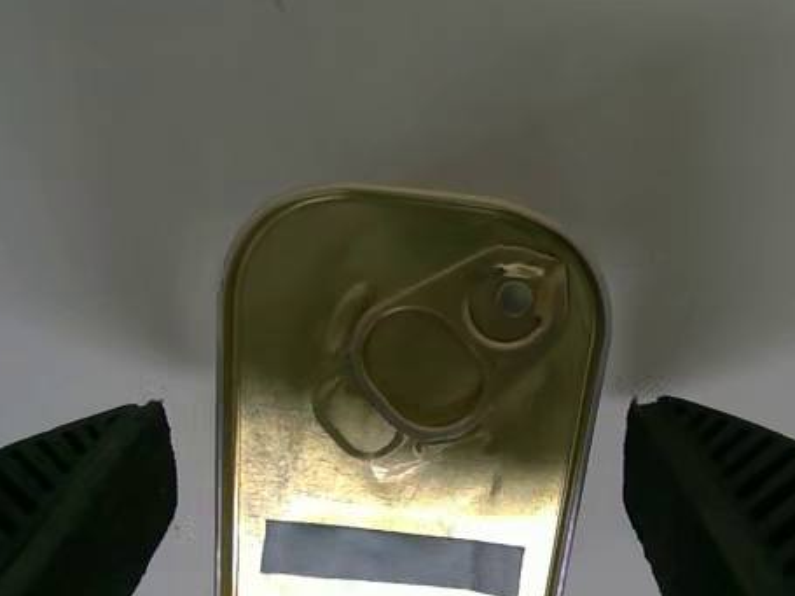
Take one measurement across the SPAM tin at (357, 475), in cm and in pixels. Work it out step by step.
Real size ≈ 5.8 cm
Endpoints: (218, 457), (578, 505)
Apparent size = √((578 − 218)² + (505 − 457)²) = 363 px
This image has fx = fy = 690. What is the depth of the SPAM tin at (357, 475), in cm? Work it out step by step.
Distance = focal length × real size / apparent size = 690 × 5.8 / 363 = 11.0 cm
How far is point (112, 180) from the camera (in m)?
0.14
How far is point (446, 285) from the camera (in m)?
0.10
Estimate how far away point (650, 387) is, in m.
0.15
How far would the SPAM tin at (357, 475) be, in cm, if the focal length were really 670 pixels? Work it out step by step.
Distance = focal length × real size / apparent size = 670 × 5.8 / 363 = 10.7 cm
